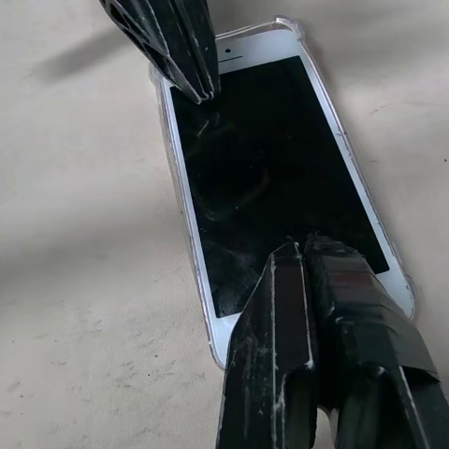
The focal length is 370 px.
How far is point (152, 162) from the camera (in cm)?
12.2
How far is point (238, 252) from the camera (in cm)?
10.8
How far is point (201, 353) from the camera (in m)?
0.102
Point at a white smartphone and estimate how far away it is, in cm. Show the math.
Location: (266, 172)
Opposite edges: (181, 211), (357, 164)
Span in the image = √((357 − 181)² + (211 − 164)²) = 182 px
Physical span ≈ 5.7 cm
Depth = focal length × physical span ÷ span in the image = 370 × 5.7 ÷ 182 = 11.6 cm
